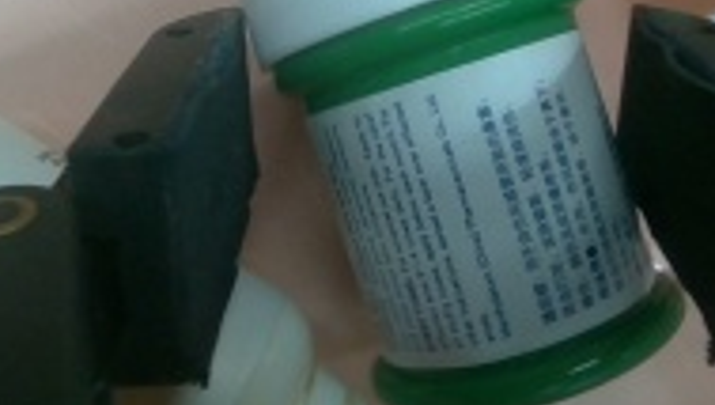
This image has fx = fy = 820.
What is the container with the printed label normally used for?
Holding a product inside
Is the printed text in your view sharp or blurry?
Blurry
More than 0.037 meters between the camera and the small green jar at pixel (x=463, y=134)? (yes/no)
Yes
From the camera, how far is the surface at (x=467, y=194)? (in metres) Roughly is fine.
0.09 meters
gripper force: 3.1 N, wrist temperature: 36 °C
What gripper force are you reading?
3.1 N
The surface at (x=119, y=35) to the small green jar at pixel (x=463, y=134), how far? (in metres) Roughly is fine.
0.05 meters
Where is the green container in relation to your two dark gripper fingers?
Between them
